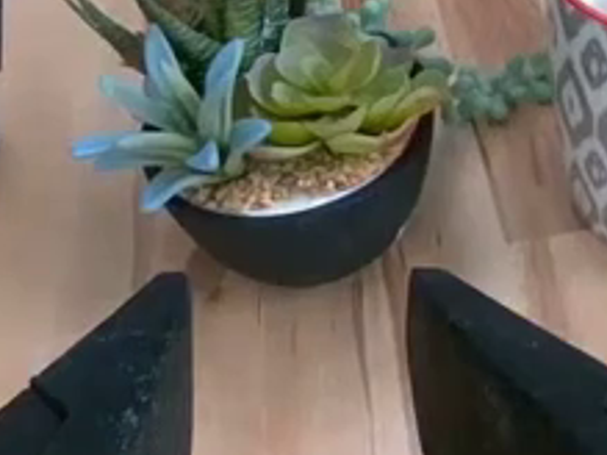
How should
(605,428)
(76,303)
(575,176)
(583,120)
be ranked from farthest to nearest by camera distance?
(76,303) → (575,176) → (583,120) → (605,428)

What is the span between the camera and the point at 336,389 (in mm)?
303

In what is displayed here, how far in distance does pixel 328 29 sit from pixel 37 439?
0.824ft

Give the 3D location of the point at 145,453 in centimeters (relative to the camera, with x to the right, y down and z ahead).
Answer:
(-1.2, 1.7, 6.9)

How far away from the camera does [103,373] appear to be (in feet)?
0.247

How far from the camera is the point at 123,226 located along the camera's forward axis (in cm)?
36.7

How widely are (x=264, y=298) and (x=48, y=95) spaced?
6.91 inches

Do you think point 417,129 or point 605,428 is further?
point 417,129

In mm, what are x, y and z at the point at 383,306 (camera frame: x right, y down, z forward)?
(27, 27, 321)

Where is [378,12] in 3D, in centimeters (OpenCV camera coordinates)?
(2.6, -7.6, 31.7)

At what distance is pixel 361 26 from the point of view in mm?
320

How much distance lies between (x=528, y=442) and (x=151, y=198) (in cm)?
20.1

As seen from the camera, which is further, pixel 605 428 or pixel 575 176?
pixel 575 176

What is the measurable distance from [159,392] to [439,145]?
0.301m

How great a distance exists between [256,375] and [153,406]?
0.242 m

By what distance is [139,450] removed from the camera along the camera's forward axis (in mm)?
66

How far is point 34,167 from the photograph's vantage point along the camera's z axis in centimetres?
39.9

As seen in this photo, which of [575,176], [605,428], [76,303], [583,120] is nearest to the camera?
[605,428]

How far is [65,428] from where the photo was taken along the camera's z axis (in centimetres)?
6.6

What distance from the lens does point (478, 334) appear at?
0.287 ft

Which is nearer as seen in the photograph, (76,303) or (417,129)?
(417,129)

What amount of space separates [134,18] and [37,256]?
157 mm

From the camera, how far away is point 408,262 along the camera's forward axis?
0.331 m
